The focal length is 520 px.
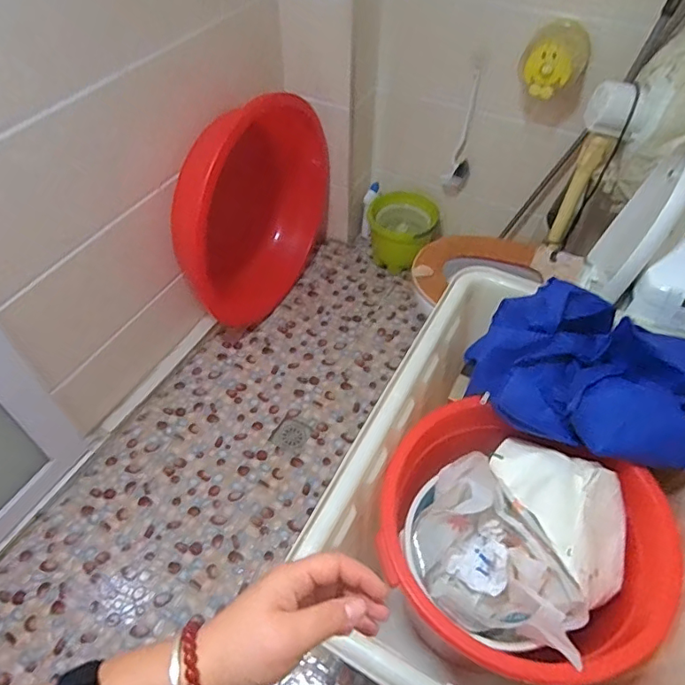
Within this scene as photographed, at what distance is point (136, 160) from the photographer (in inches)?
55.53

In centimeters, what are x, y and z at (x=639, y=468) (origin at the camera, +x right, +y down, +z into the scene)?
(54.0, 22.9, 94.7)

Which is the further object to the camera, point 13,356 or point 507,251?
point 507,251

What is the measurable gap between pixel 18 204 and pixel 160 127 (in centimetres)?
51.0

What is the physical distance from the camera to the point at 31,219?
1115 mm

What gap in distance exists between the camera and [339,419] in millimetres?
1651

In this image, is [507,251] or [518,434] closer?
[518,434]

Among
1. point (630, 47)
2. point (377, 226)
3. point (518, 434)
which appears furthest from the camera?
point (377, 226)

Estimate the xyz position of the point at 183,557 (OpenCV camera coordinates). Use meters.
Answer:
(-0.428, 0.578, 1.387)

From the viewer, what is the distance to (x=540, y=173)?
1.781m

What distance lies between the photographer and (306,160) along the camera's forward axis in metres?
1.903

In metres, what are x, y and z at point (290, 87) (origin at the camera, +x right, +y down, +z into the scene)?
(-0.179, -0.882, 1.784)

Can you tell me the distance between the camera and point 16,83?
108.6cm

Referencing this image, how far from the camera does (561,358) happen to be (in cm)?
100.6

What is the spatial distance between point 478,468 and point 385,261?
1243mm

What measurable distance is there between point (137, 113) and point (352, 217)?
1020 millimetres

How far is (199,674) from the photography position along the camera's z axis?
0.305 meters

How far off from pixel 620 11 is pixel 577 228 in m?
0.671

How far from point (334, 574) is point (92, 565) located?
1.287 meters

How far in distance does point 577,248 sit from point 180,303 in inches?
56.22

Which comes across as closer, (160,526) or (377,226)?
(160,526)

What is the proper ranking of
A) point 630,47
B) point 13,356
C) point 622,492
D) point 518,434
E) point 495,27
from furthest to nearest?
point 495,27
point 630,47
point 13,356
point 518,434
point 622,492

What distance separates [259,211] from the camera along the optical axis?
1884 mm
